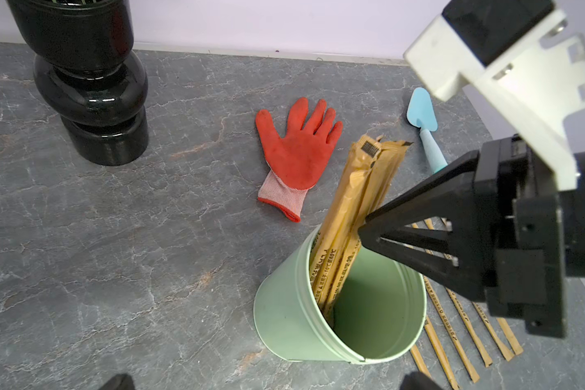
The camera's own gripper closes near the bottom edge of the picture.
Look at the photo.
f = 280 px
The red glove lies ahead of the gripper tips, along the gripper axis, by 15 inches.
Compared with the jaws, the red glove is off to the right.
